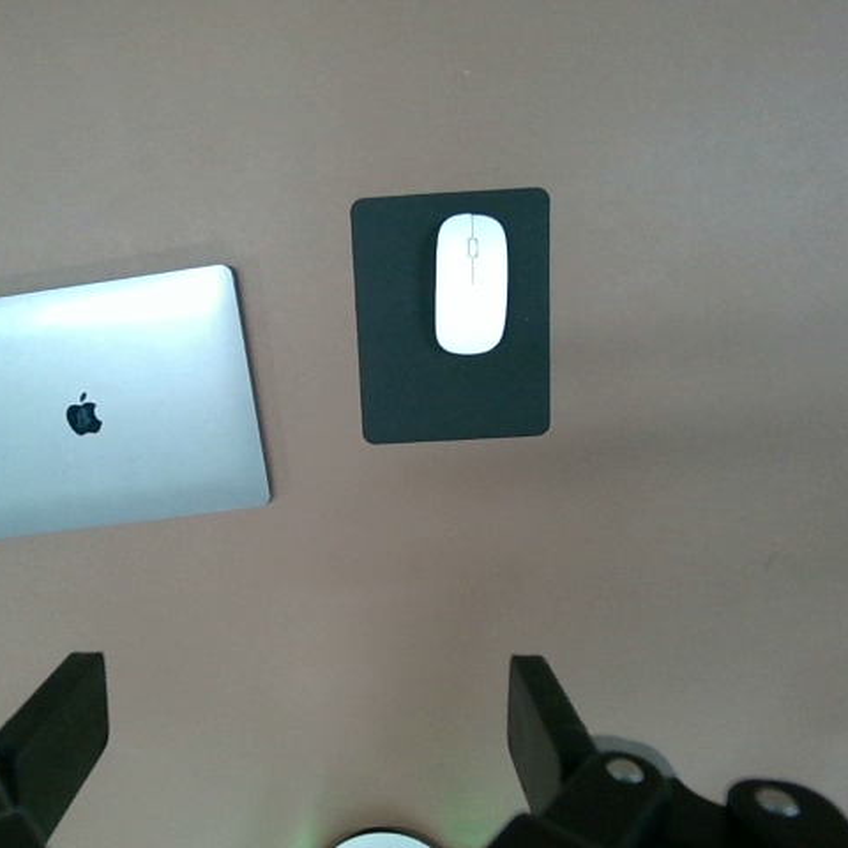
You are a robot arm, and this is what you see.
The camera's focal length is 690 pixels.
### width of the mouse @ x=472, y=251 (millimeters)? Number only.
59

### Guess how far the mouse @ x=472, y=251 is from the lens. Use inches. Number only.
22

